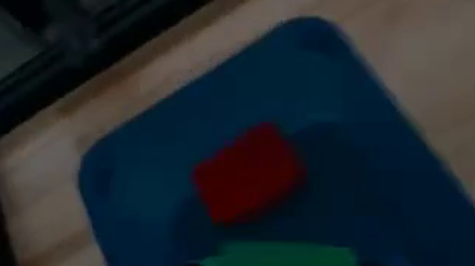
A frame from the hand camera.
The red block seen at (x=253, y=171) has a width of 4.8 cm.
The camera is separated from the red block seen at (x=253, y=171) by 22.5 cm.
